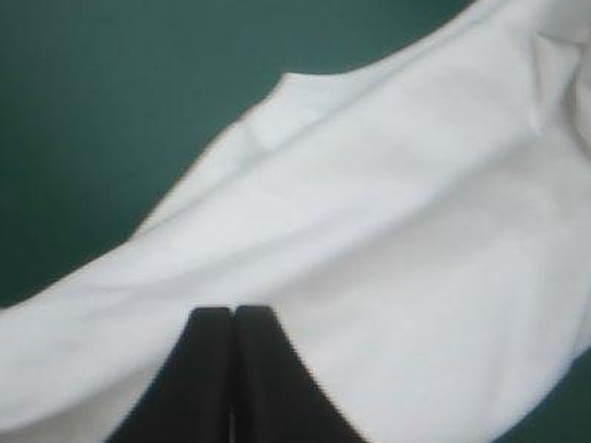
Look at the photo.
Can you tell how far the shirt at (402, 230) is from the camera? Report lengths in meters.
~0.277 m.
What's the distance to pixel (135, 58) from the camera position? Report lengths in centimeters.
~26.9 cm.
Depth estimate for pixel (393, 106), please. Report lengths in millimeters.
~269 mm.
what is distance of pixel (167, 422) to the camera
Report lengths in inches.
~3.2 in.
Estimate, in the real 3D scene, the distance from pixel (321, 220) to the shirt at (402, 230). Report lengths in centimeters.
~3.2 cm.
